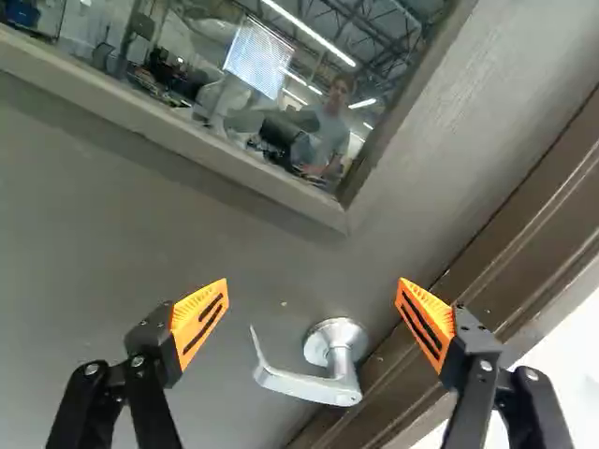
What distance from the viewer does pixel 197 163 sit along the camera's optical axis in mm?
190

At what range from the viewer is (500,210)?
0.241 meters

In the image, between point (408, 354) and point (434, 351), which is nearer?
point (434, 351)

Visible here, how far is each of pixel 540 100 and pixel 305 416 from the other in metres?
0.501

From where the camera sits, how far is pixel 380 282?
26.5 cm

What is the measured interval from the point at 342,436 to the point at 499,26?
482mm

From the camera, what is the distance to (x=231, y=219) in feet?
0.702

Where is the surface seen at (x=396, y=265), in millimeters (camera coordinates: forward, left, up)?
(258, -103, -38)

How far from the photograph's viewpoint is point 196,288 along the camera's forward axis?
24.0 centimetres

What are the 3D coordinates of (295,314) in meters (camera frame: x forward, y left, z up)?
(0.272, 0.014, -0.100)

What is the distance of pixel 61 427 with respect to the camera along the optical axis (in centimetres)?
7.6

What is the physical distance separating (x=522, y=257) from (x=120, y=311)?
414 millimetres

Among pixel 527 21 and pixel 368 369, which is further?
pixel 368 369

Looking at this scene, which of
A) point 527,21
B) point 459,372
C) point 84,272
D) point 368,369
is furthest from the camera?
point 368,369

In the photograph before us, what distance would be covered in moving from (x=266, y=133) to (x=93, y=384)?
0.644 ft

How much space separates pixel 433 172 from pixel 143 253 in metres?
0.294

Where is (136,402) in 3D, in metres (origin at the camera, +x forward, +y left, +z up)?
(0.087, 0.068, -0.068)

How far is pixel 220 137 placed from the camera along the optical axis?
19.0 cm

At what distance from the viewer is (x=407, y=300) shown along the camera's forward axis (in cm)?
16.3

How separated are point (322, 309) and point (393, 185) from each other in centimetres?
16.4

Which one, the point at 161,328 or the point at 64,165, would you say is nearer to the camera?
the point at 161,328

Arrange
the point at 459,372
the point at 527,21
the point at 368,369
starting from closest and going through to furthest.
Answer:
the point at 459,372 < the point at 527,21 < the point at 368,369

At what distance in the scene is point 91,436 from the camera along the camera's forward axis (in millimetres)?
80
